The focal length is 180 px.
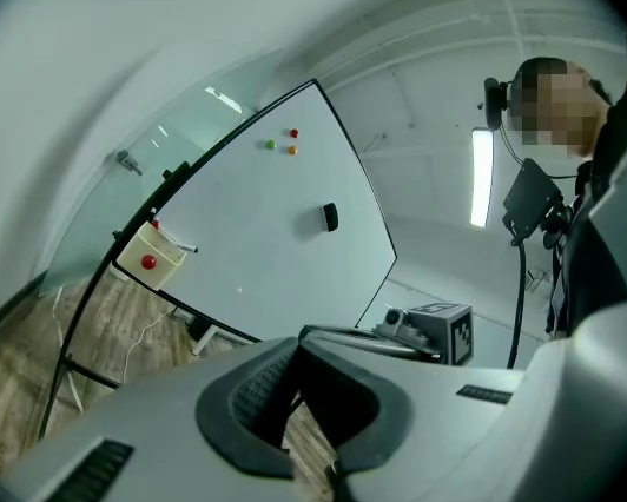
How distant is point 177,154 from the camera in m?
0.951

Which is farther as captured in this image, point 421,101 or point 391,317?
point 421,101

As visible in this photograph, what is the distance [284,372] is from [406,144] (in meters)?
3.061

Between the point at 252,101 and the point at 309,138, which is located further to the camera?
the point at 252,101

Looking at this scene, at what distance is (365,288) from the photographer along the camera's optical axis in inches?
40.80

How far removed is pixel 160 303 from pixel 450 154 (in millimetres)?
4038

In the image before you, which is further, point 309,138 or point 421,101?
point 421,101

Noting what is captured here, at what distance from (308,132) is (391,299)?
3304 mm

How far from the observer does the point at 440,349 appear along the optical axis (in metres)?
0.139

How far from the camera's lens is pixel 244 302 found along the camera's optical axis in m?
0.554

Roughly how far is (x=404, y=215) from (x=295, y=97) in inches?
146.39

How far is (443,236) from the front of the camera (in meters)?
3.153

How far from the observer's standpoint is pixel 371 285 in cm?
107.9

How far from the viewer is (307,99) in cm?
51.6

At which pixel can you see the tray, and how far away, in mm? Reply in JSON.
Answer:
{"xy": [149, 259], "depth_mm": 267}

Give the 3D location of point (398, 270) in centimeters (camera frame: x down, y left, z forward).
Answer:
(38.6, -170.1, 338.8)

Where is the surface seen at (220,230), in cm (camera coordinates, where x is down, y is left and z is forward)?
(-5.8, 25.8, 45.6)

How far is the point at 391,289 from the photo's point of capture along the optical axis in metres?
3.287
